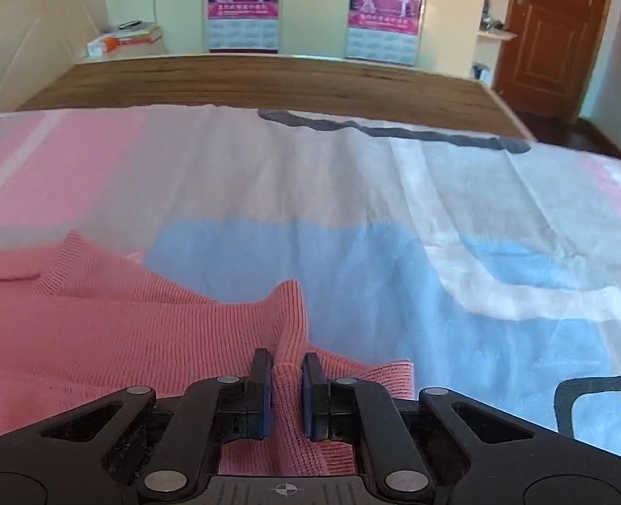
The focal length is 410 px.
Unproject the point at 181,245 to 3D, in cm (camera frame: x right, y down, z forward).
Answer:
(-7.0, -0.4, 21.6)

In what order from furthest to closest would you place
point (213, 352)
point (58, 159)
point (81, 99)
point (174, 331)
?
point (81, 99)
point (58, 159)
point (174, 331)
point (213, 352)

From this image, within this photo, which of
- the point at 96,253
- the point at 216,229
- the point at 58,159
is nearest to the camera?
the point at 96,253

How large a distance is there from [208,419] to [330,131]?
10.95 inches

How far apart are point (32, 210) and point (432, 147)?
30.4cm

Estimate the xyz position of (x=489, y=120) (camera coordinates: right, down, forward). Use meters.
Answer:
(0.638, -0.466, 1.304)

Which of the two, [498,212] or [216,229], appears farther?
[498,212]

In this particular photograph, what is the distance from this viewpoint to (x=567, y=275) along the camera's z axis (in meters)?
0.21

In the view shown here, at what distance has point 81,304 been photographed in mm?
176

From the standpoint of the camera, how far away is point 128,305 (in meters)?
0.18

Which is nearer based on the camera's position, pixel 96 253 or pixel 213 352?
pixel 213 352

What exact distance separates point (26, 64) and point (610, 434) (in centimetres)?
194.1

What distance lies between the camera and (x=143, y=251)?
0.694ft

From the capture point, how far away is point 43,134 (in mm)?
316

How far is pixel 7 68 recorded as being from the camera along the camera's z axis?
1.16 m

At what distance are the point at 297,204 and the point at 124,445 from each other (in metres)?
0.19

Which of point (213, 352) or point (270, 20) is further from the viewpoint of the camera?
point (270, 20)

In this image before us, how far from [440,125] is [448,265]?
1.15 meters

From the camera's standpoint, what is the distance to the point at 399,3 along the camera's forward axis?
1.88 m

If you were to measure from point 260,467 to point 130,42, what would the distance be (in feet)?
7.48

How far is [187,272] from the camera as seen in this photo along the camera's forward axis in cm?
20.2

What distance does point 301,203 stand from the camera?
24.7cm

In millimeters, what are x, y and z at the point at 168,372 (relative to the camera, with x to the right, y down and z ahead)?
(-52, 44, 139)
